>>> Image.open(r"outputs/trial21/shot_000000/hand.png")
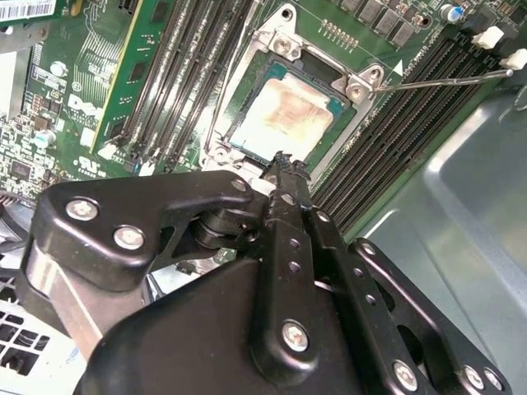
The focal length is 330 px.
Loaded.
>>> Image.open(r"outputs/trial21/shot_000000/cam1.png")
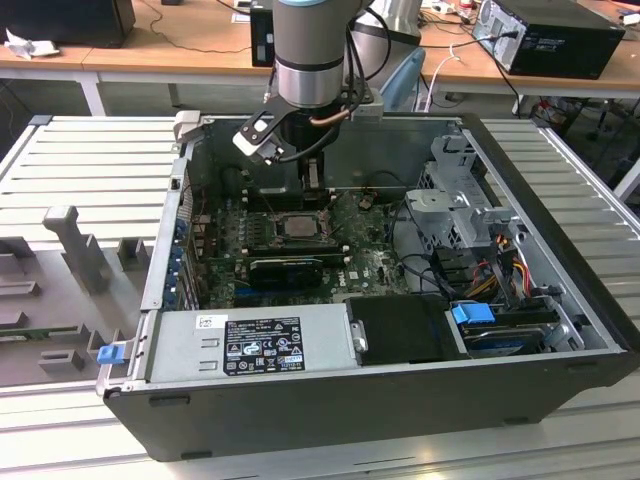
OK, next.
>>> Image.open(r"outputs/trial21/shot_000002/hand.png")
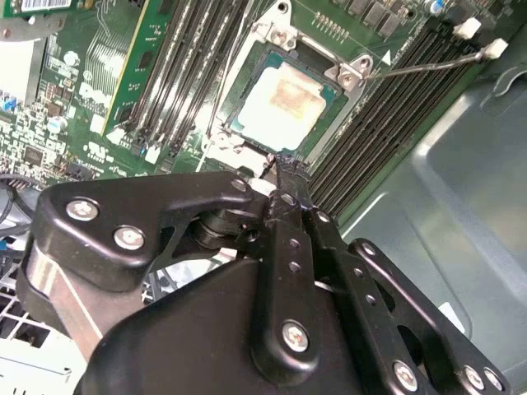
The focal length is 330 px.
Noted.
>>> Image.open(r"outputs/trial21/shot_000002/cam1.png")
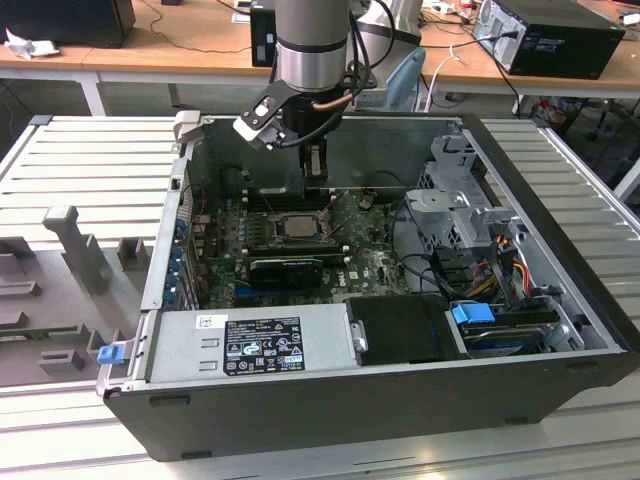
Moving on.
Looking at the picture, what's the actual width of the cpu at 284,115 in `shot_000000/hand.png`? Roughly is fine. roughly 4 cm
